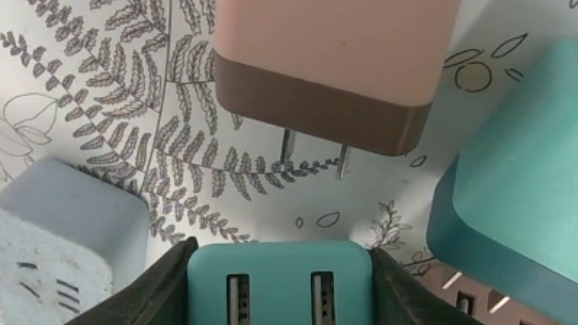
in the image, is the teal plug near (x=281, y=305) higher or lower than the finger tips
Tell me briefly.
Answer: The teal plug near (x=281, y=305) is lower in the image.
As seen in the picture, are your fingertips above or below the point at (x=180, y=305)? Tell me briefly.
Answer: In the picture, the fingertips are above the point at (x=180, y=305).
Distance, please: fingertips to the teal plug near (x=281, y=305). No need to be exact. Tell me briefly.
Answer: The distance separating the teal plug near (x=281, y=305) from the fingertips is 0.03 meters.
